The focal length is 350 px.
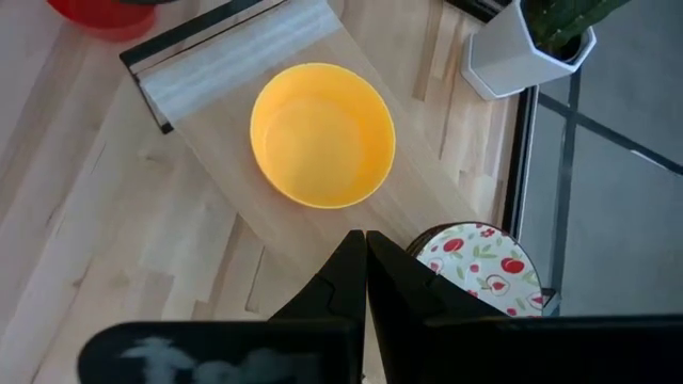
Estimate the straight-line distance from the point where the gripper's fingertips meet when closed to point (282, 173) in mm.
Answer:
199

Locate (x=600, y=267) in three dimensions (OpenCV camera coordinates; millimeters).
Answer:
(1340, 385, 1779)

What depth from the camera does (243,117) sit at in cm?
30.8

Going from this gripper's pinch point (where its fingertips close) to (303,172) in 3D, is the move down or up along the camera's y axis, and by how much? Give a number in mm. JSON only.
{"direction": "up", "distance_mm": 36}

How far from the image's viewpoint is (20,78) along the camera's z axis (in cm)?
38.0

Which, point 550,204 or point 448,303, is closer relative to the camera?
point 448,303

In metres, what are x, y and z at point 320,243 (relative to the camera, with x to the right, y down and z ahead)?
(-0.018, 0.046, 0.314)

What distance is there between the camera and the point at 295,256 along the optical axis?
305 mm

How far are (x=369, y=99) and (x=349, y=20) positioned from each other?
0.985 ft

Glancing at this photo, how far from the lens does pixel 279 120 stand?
0.299m

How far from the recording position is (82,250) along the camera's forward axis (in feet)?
1.235

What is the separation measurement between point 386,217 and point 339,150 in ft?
0.262

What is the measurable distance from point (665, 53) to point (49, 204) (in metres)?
3.260

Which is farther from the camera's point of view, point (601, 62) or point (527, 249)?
point (601, 62)

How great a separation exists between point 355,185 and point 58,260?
331 mm

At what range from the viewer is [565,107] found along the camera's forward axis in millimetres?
1894

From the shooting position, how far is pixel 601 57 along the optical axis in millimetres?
2069

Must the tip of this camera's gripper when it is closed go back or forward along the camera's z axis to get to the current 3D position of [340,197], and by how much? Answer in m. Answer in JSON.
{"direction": "forward", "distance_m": 0.182}

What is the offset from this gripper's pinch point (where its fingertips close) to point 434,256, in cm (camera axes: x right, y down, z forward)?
(7.1, 3.7, 19.3)

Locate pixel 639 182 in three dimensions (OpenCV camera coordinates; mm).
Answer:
(1731, -57, 1994)

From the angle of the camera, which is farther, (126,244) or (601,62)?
(601,62)

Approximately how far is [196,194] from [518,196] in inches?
19.33

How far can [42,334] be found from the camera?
354 millimetres

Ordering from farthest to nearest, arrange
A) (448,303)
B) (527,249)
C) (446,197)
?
(527,249) > (446,197) > (448,303)

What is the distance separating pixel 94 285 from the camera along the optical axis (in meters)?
0.375

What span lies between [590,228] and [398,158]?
1931 mm

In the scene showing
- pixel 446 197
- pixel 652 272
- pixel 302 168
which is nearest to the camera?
pixel 302 168
